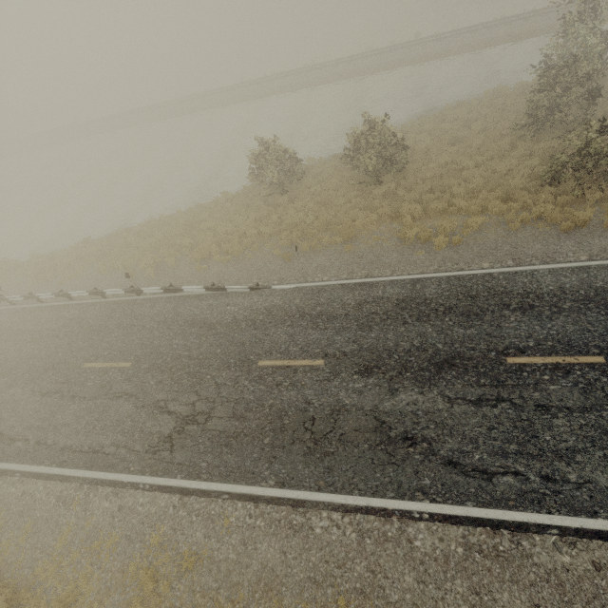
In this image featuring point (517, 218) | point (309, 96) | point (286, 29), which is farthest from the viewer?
point (286, 29)

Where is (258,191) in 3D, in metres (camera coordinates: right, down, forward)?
(-2.72, -6.78, 18.30)

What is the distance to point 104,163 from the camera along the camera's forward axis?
32156mm

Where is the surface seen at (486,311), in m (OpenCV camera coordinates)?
(5.77, 0.22, 9.59)

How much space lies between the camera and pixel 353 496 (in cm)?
730

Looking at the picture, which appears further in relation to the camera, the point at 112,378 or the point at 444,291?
the point at 112,378

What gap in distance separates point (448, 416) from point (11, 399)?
1554 centimetres

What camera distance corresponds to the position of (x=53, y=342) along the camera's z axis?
13.4 m

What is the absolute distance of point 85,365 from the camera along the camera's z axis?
12.0 m

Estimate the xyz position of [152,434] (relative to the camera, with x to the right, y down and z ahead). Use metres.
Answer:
(-4.73, 4.08, 9.48)

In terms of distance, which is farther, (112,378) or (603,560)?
(112,378)

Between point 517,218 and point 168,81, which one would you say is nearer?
point 517,218

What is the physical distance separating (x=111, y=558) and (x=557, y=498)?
34.9 ft

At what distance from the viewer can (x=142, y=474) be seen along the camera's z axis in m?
8.80

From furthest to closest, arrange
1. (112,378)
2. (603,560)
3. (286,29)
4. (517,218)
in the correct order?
(286,29), (517,218), (112,378), (603,560)

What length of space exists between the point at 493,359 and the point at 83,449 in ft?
42.1

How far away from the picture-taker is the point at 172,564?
24.2 feet

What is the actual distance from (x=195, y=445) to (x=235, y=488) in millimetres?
1830

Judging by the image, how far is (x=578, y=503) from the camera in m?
6.33

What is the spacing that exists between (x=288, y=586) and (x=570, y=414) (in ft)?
25.0

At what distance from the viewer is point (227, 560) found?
720 cm
